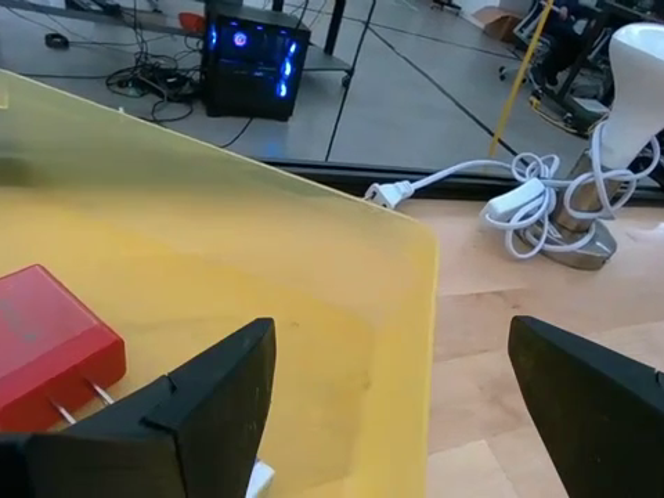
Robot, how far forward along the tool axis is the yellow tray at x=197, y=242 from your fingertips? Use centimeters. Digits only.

15.1

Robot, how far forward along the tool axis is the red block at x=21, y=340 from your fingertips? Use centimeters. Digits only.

4.1

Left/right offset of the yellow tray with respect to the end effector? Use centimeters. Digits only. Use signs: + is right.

-10.0

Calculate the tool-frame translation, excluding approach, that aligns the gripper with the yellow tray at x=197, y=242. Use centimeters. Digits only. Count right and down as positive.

[-10.0, 2.8]

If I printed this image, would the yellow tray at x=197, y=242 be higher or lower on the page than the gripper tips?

higher

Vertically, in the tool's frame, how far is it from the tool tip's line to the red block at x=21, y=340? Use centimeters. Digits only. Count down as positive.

2.8

